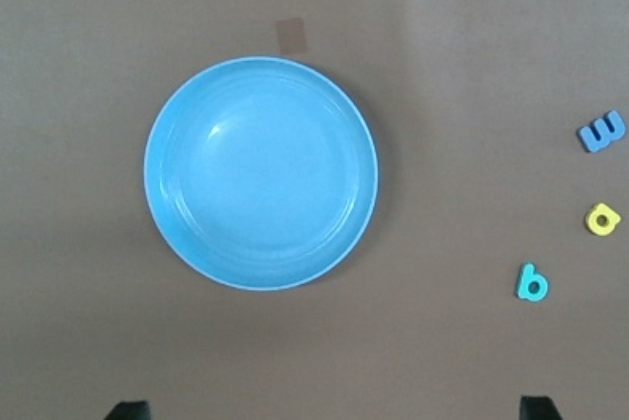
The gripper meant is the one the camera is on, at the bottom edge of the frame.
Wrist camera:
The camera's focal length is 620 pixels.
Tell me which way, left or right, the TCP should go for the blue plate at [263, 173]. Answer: Confirmed: left.
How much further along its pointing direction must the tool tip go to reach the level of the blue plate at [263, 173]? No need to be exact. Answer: That'd be 0.38 metres.
